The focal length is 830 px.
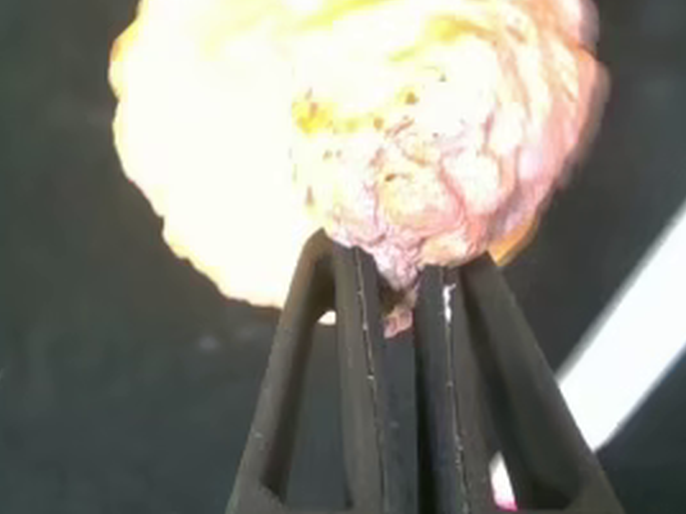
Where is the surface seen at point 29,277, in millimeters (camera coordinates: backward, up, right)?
(-221, -6, -84)

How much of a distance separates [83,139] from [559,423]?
153mm

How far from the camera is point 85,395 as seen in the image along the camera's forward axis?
0.231 meters

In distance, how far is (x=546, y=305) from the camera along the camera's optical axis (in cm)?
21.2

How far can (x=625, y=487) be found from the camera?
22.7cm

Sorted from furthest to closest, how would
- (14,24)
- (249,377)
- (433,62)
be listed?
(249,377) > (14,24) > (433,62)

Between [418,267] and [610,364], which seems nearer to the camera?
[418,267]

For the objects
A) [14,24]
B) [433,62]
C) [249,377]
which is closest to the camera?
[433,62]

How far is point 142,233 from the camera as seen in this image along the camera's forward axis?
0.703 ft

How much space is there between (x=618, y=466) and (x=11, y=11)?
19.5 cm

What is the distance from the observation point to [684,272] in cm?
20.4

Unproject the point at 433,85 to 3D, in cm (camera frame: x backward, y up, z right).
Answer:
(-10.9, 2.2, 1.2)

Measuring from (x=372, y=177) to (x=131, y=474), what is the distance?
0.162 m

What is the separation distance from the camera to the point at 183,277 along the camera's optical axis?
0.711 feet

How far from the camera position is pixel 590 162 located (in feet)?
0.655

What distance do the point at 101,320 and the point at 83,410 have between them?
29mm

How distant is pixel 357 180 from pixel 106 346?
138mm

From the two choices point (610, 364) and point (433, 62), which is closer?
point (433, 62)

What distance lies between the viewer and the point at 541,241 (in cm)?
20.7

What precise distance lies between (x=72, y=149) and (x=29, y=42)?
0.090ft

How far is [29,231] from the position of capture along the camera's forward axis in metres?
0.217

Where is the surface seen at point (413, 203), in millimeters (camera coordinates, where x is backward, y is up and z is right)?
(-108, 7, 9)
